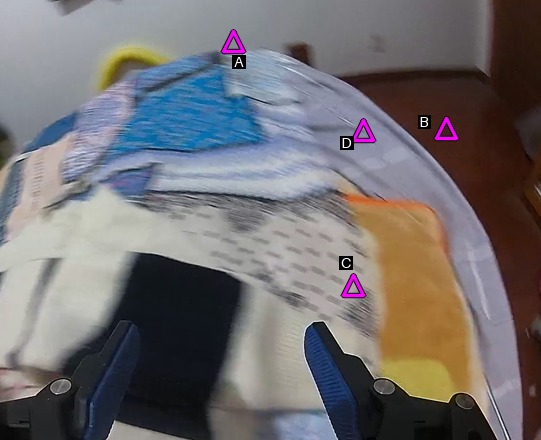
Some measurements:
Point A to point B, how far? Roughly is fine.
approximately 1.08 meters
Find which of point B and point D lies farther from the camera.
point B
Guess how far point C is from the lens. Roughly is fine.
approximately 0.27 meters
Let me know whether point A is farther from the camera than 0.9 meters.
yep
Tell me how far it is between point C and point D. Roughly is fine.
approximately 0.26 meters
